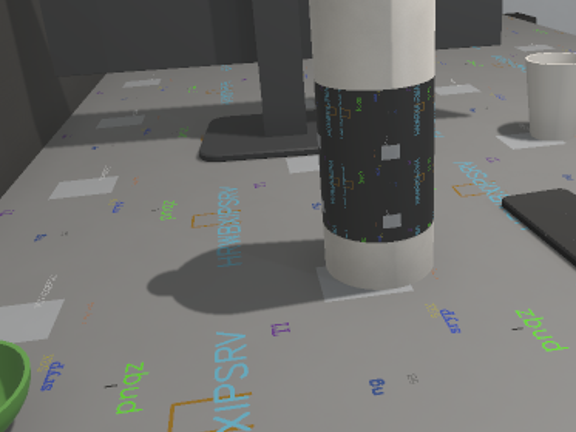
- between pixel (243, 73) and the bottle at (374, 77) which is further from camera
- pixel (243, 73)
- In this picture, how far from the camera is the cup at (555, 93) (mm)?
- 699 mm
- distance from camera to pixel (345, 40) (mm)?
- 397 mm
- what's the real distance the bottle at (374, 77) to pixel (329, 235)
I need it in mm.
- 135 mm
- Not the pixel distance, the real one: how far is pixel (232, 88) from the cup at (555, 93) (mm)?
- 579 mm
- i need the depth for pixel (425, 27)
I need it in mm.
- 400 mm
